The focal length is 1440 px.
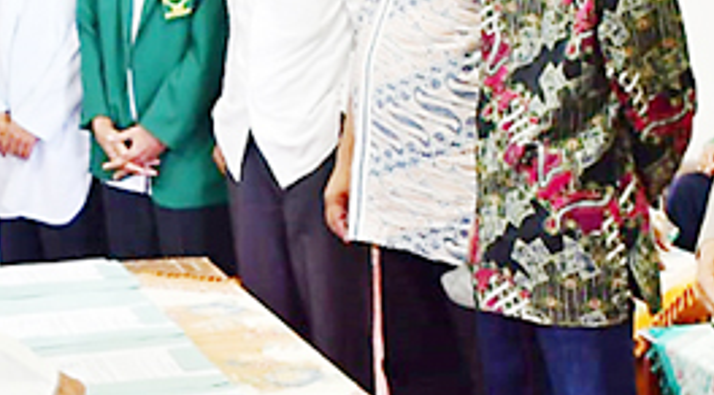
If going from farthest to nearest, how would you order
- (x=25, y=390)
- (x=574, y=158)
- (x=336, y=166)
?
(x=336, y=166)
(x=574, y=158)
(x=25, y=390)

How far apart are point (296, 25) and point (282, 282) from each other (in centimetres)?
59

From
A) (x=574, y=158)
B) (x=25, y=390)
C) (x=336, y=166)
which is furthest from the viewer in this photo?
(x=336, y=166)

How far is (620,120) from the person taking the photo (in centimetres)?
239

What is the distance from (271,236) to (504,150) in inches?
37.9

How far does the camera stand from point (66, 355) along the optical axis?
2.18m

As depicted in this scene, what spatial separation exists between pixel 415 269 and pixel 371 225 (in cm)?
13

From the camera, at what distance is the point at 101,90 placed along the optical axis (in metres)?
3.56

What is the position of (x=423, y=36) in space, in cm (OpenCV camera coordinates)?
(12, -31, 276)

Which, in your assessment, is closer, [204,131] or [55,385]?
[55,385]

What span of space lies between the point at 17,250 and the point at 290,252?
926 mm

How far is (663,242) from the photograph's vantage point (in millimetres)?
4191

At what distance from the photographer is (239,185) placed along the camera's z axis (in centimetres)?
332

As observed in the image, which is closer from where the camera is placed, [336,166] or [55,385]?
[55,385]

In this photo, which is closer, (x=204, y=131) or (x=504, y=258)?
(x=504, y=258)

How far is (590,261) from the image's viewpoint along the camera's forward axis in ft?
7.87

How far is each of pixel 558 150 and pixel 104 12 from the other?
1536 mm

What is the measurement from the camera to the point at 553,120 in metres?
2.39

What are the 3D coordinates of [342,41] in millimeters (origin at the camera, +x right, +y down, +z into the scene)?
(-33, -344, 3200)

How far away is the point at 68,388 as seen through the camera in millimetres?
1887

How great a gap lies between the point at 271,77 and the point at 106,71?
1.83ft

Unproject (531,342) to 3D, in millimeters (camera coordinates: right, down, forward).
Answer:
(299, 250, 2587)

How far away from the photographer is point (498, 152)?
2.47 meters
